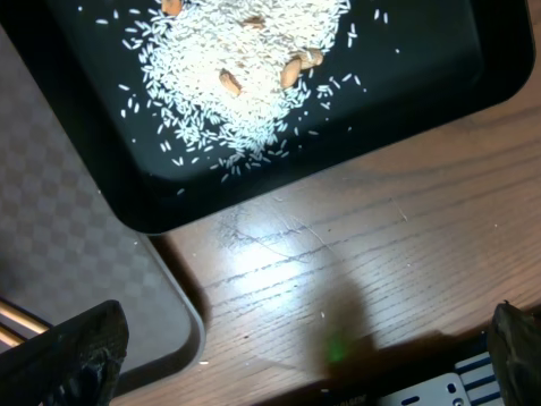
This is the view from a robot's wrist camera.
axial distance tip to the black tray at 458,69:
0.193 meters
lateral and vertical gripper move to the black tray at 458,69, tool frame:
Right by 0.105 meters, up by 0.049 meters
